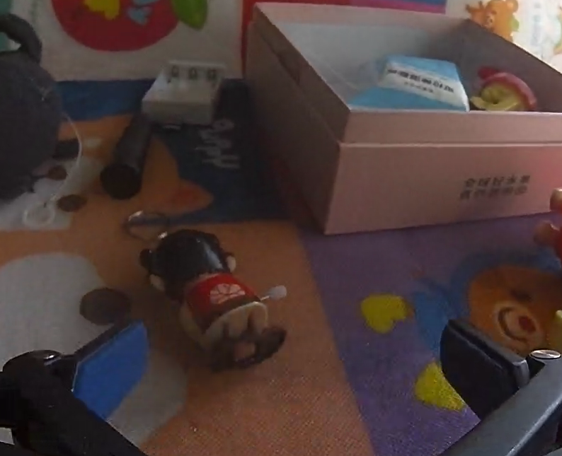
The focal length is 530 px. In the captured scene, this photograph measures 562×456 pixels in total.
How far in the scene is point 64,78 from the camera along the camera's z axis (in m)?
0.395

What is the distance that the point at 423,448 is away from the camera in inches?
6.84

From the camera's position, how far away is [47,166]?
0.967ft

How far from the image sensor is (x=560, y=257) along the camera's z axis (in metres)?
0.251

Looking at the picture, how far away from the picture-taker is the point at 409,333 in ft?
0.718

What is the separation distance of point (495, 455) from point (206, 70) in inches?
14.75

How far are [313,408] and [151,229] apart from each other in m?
0.123

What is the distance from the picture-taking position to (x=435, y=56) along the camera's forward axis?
426 millimetres

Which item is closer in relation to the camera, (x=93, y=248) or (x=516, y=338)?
(x=516, y=338)

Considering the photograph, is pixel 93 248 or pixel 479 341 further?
pixel 93 248

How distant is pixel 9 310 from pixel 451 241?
8.64 inches

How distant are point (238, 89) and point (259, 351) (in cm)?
25.7

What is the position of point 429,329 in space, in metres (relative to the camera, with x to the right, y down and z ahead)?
(0.064, 0.045, 0.221)

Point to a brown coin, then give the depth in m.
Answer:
(104, 305), 0.215 m

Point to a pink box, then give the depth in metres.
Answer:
[466,172], 0.263 metres

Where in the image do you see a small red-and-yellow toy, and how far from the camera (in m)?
(501, 90), 0.338 m

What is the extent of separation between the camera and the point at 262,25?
350 millimetres

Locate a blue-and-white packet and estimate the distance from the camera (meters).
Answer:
(413,84), 0.330 meters

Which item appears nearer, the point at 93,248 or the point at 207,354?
the point at 207,354

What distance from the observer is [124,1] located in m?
0.400

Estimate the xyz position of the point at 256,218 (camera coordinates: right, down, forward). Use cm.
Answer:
(-1.3, -0.5, 27.3)

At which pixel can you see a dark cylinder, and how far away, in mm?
[132,161], 271 mm

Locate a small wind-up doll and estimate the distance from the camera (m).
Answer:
[219,295], 0.192 m
